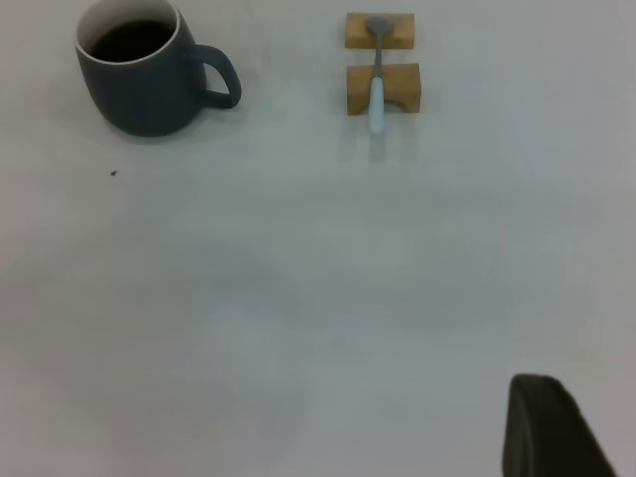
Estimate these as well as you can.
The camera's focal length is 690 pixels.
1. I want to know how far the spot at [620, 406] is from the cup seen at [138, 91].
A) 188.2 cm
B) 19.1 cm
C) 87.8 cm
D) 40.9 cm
D)
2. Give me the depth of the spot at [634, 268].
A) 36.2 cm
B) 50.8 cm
B)
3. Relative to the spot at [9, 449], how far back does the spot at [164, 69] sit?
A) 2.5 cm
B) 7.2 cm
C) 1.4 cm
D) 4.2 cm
B)
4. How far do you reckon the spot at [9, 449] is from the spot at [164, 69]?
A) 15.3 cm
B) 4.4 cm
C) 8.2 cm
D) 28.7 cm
D)
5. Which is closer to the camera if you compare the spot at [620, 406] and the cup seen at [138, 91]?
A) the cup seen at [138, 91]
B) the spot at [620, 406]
B)
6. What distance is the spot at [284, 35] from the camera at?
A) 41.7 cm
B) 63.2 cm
B)
